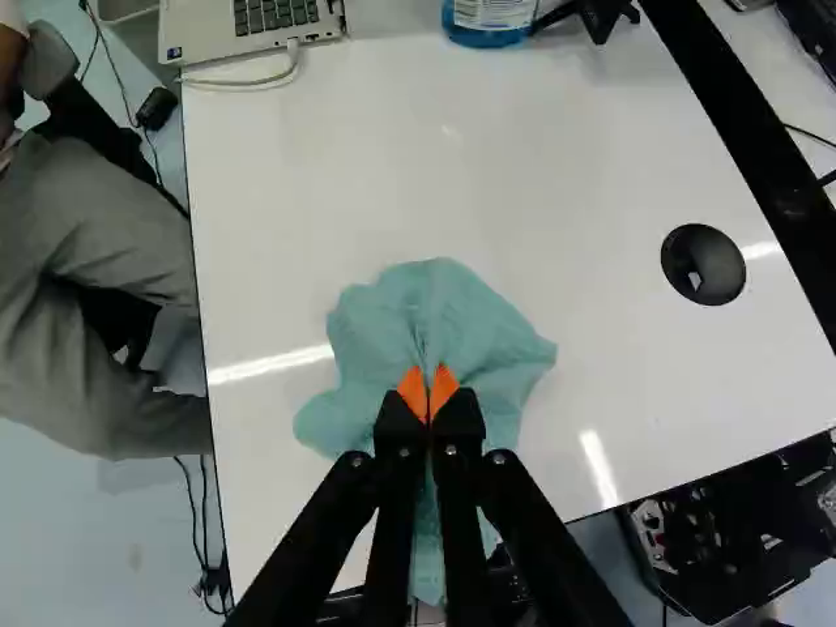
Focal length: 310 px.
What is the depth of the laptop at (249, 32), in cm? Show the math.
True size: about 22.0 cm
Opposite edges: (160, 32), (342, 32)
Size in the image = 342 - 160 = 182 px
Distance = focal length * true size / size in the image = 310 * 22.0 / 182 = 37.5 cm
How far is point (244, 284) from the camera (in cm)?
30.3
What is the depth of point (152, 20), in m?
0.914
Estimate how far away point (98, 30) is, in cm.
137.7
